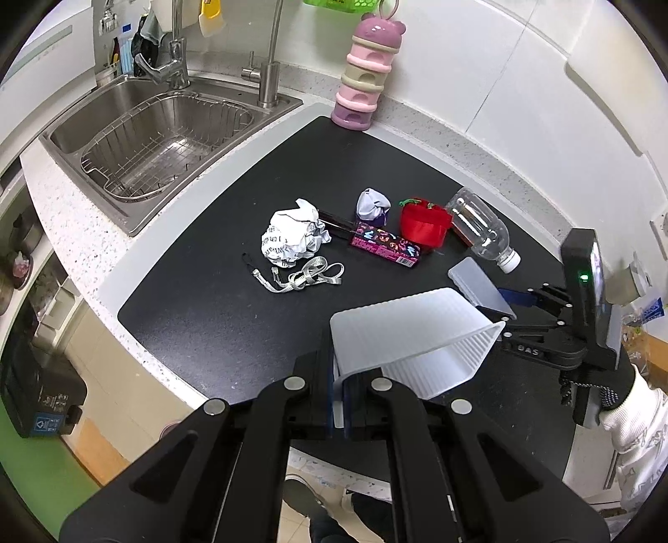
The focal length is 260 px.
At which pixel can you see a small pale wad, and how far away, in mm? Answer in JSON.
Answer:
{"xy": [373, 204], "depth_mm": 279}

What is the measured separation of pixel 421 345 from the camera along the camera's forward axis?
0.088m

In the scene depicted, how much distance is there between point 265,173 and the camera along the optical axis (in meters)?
0.313

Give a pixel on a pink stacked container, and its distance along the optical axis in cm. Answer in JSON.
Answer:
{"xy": [368, 71], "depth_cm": 30.7}

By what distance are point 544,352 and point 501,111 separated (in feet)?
1.328

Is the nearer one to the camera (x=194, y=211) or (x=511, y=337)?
(x=511, y=337)

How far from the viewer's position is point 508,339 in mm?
194

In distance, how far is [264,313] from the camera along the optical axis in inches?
8.96

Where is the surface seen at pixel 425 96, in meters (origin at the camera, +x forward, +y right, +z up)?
(0.374, 0.172, 0.323)

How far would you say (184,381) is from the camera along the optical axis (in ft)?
0.595

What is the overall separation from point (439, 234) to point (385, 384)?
22.8 centimetres

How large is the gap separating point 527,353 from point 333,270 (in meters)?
0.212

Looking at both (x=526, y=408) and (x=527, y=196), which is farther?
(x=527, y=196)

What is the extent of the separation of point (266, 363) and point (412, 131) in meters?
0.471

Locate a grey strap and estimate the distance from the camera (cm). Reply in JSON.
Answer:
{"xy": [305, 276], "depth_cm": 23.8}

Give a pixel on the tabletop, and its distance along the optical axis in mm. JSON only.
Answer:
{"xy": [201, 318], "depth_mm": 211}

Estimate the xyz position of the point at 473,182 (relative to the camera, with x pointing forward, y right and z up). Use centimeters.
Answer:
(41.9, 26.8, 16.8)

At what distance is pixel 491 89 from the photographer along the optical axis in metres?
0.298

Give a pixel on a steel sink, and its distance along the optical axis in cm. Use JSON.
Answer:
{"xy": [167, 130], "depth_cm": 45.5}

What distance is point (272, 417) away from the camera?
0.202 feet

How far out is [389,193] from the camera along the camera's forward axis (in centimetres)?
34.3

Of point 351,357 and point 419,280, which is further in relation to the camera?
point 419,280
